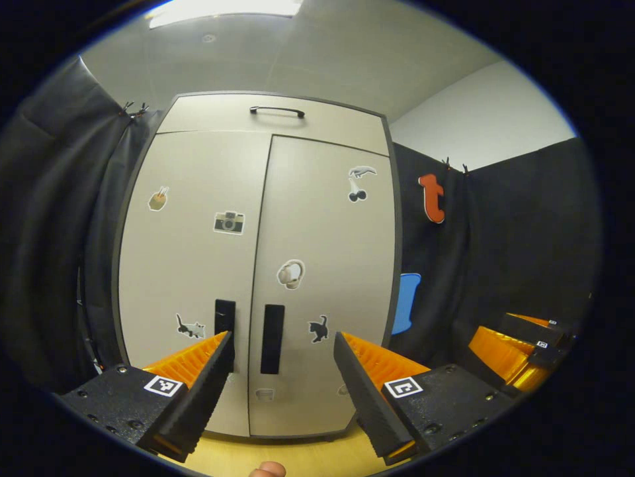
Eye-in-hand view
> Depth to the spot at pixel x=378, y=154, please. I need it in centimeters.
In this image, the depth of the spot at pixel x=378, y=154 is roughly 37.1 cm.
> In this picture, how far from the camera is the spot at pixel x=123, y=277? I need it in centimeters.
The depth of the spot at pixel x=123, y=277 is 21.0 cm.
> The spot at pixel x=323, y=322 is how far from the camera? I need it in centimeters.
The depth of the spot at pixel x=323, y=322 is 28.2 cm.
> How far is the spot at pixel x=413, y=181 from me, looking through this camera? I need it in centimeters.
The distance between the lens and the spot at pixel x=413, y=181 is 82.2 cm.
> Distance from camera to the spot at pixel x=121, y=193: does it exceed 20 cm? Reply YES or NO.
YES
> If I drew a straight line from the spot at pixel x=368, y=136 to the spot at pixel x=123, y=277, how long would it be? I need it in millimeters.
Measured in 3D, the distance from the spot at pixel x=368, y=136 to the spot at pixel x=123, y=277 is 515 mm.
